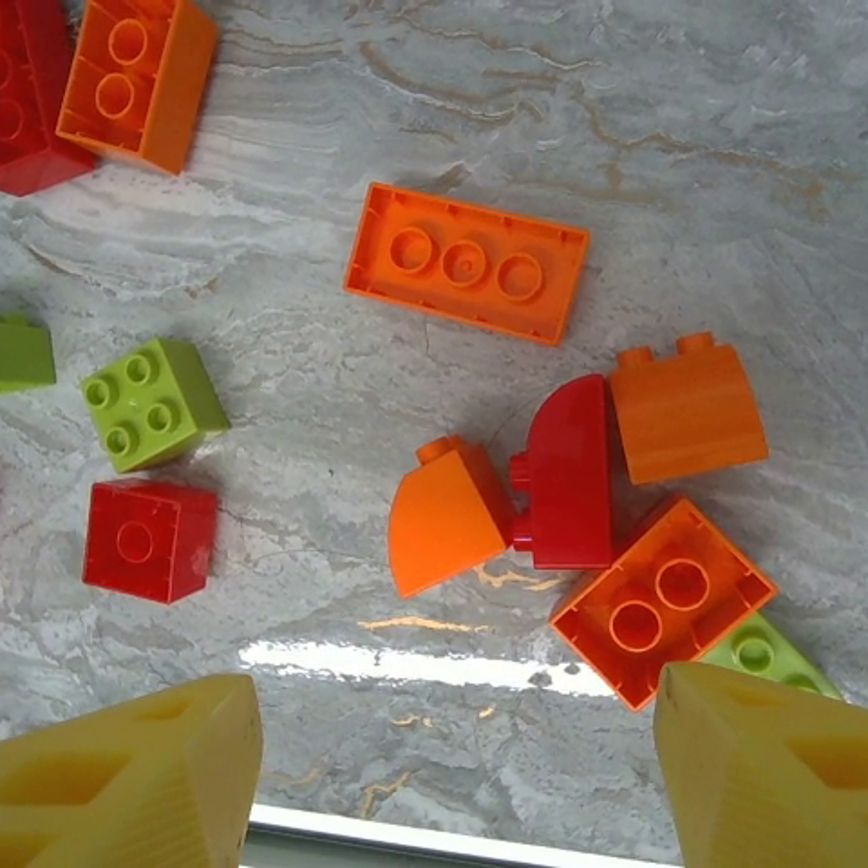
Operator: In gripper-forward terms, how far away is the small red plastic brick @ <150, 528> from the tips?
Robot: 0.109 meters
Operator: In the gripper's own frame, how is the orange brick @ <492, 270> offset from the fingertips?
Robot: Right by 0.012 meters; up by 0.030 meters; forward by 0.128 meters
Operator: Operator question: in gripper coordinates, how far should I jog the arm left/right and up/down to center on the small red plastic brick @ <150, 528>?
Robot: Left by 0.090 meters; down by 0.043 meters
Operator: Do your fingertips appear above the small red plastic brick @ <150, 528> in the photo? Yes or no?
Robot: No
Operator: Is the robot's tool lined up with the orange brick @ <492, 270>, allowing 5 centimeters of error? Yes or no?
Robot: Yes
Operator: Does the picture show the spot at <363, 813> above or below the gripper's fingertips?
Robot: Below
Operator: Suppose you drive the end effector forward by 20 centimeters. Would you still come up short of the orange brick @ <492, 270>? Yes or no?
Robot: No
